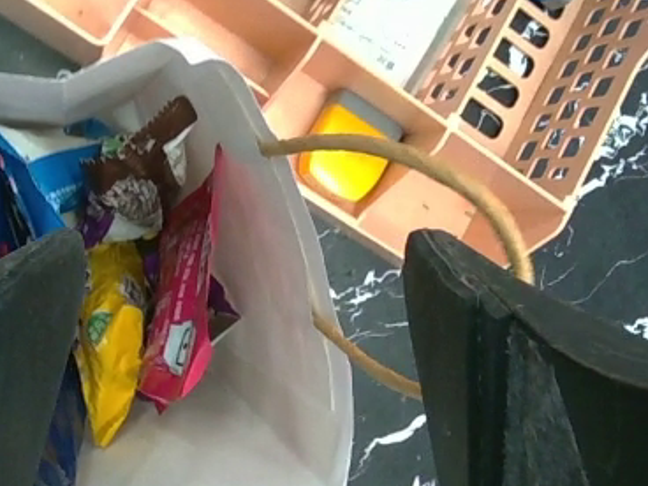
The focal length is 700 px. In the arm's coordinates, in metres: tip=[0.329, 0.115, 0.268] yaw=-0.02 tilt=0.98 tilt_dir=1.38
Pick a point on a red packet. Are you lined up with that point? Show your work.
Red packet: pixel (178, 351)
Going straight down, the gripper lands at: (159, 229)
Error right in the image ≈ 0.001 m
Error up in the image ≈ -0.043 m
Image right, in the arm's axes = (cos(yaw), sin(yaw)) = (cos(-0.02), sin(-0.02)) = (1.000, -0.020)
Image up, in the arm's axes = (-sin(yaw), cos(yaw)) = (0.020, 1.000)
Move = error right × image right + error up × image up = 0.001 × (1.000, -0.020) + (-0.043) × (0.020, 1.000) = (0.000, -0.043) m
Target = tip + move = (0.329, 0.115) + (0.000, -0.043) = (0.329, 0.072) m
Length of the move = √(0.000² + (-0.043)²) = 0.043 m
Lined up (within 0.02 m)? 0.043 ≥ 0.02, so no
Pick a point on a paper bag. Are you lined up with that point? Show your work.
Paper bag: pixel (252, 451)
Going straight down, the gripper lands at: (159, 229)
Error right in the image ≈ 0.026 m
Error up in the image ≈ -0.078 m
Image right, in the arm's axes = (cos(yaw), sin(yaw)) = (cos(-0.02), sin(-0.02)) = (1.000, -0.020)
Image up, in the arm's axes = (-sin(yaw), cos(yaw)) = (0.020, 1.000)
Move = error right × image right + error up × image up = 0.026 × (1.000, -0.020) + (-0.078) × (0.020, 1.000) = (0.024, -0.079) m
Target = tip + move = (0.329, 0.115) + (0.024, -0.079) = (0.353, 0.036) m
Length of the move = √(0.024² + (-0.079)²) = 0.083 m
Lined up (within 0.02 m)? 0.083 ≥ 0.02, so no
